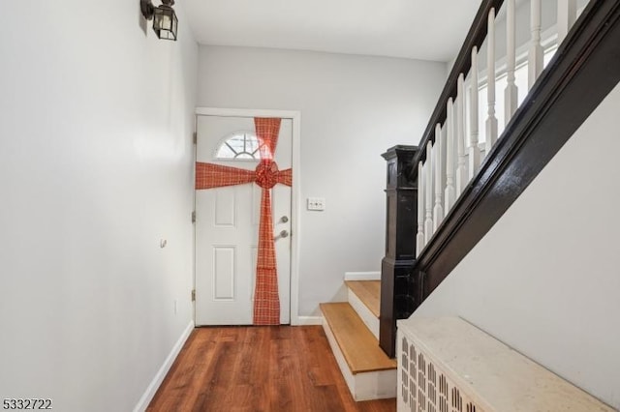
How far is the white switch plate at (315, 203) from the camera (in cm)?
278.3
